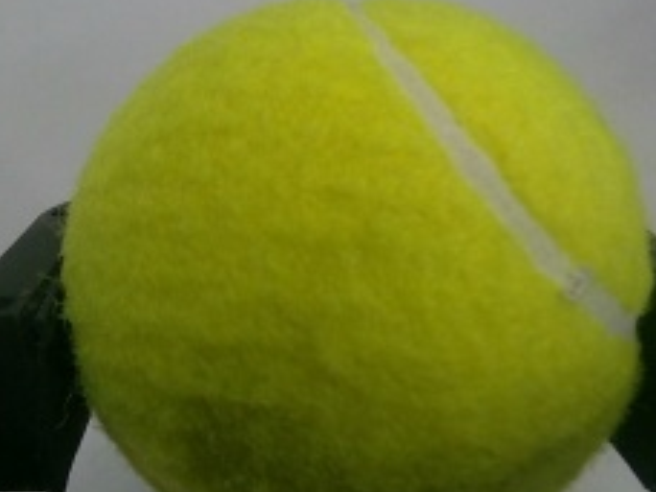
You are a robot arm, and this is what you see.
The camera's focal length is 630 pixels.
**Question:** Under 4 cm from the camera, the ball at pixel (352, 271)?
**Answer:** no

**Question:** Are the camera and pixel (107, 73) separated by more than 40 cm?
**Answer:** no

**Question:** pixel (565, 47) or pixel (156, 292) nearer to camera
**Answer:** pixel (156, 292)

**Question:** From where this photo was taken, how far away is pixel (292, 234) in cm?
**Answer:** 5.7 cm

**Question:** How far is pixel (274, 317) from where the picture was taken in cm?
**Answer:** 5.7 cm

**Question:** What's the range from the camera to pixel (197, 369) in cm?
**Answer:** 6.0 cm

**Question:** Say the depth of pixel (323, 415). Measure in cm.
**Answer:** 5.8 cm

